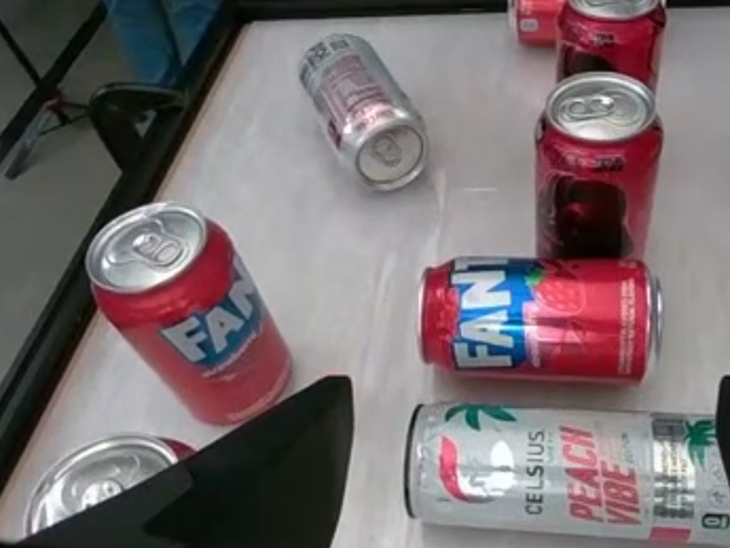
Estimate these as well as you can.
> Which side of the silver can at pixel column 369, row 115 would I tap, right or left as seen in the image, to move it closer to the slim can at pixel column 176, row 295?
right
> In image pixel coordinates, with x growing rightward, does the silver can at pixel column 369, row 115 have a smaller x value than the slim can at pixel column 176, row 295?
no
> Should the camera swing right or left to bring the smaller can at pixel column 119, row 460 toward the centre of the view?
left
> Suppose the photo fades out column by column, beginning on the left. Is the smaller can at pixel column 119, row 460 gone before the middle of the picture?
yes
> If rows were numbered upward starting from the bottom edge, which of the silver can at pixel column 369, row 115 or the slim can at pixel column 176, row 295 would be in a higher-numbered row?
the silver can
